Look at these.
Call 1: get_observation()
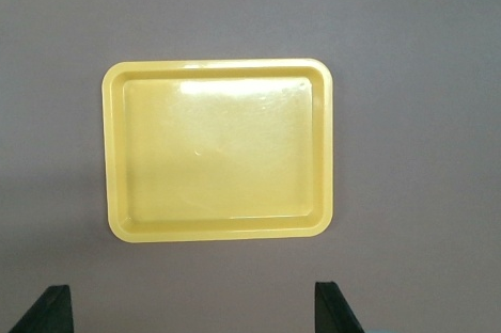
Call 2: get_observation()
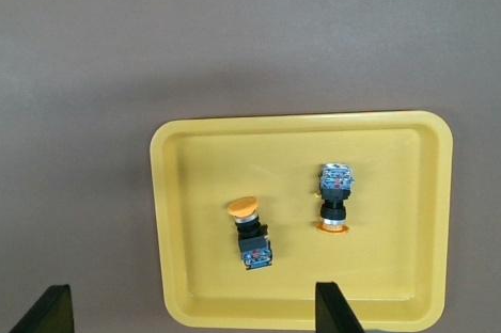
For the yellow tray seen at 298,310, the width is 0.33 m.
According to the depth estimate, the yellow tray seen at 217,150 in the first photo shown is 0.63 m from the camera.
